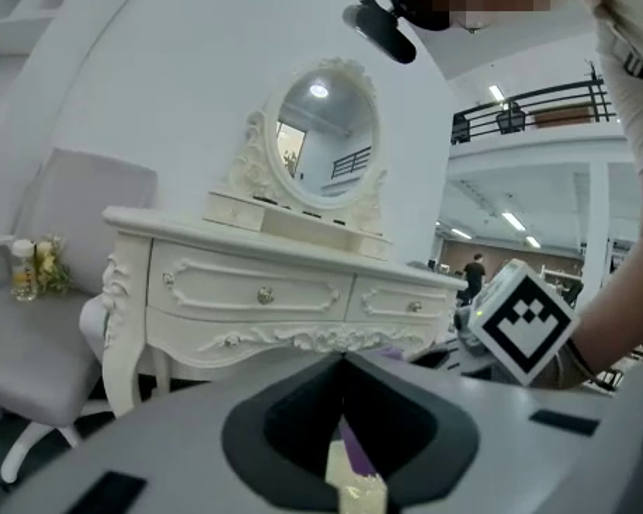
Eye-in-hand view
the spot at (242,114) z distance from camera: 64.5 centimeters.
depth offset the spot at (407,295) relative to the white carved dressing table at pixel (264,291): 17.7 centimeters.
direct distance the white carved dressing table at pixel (264,291)–the spot at (456,141): 417.8 centimeters.
camera range to the spot at (525,170): 195.3 centimeters.
sensor-to-spot at (312,226) distance: 72.3 centimeters.
the spot at (334,242) z-depth: 78.3 centimeters.
the spot at (456,141) camera depth: 299.7 centimeters.
distance from the spot at (242,114) to the spot at (407,295): 80.9 centimeters.
